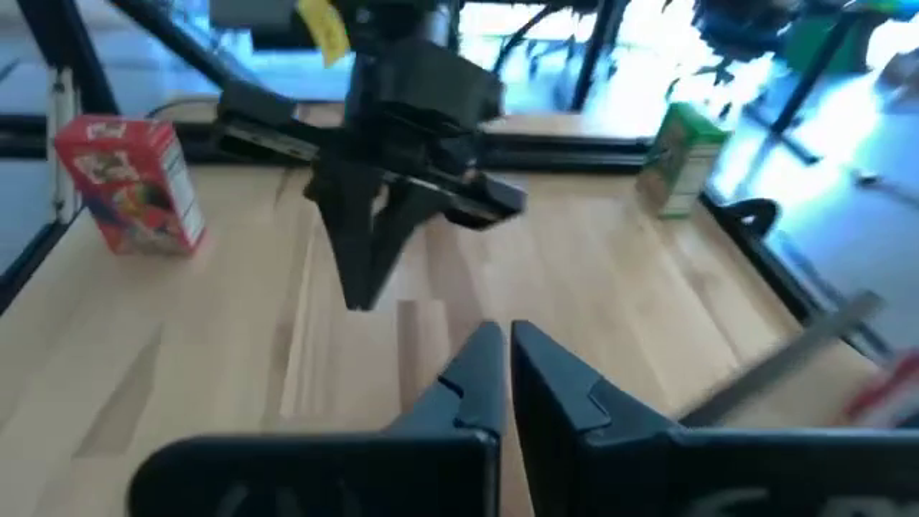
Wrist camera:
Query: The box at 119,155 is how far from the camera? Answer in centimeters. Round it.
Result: It's about 37 cm away.
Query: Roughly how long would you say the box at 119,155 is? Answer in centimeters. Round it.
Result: About 12 cm.
